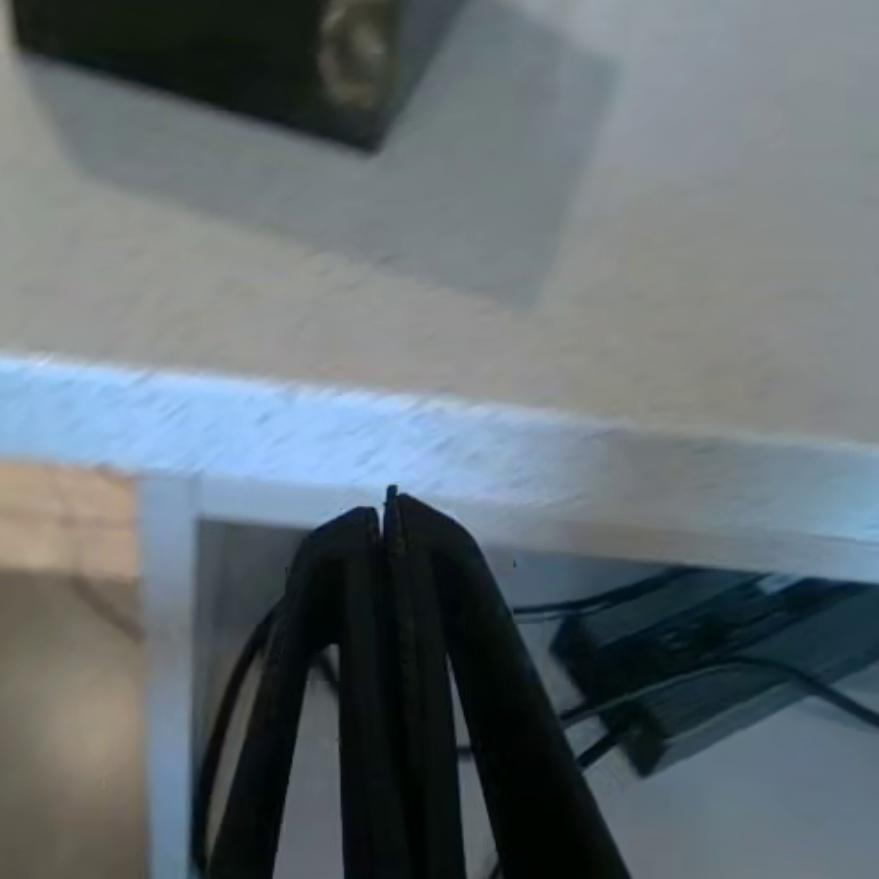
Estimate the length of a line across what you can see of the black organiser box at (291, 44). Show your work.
Actual span ≈ 14.0 cm
Endpoints: (18, 44), (441, 44)
Apparent span = 441 − 18 = 423 px
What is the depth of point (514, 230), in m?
0.33
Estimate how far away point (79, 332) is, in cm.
30.0
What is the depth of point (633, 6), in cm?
40.8
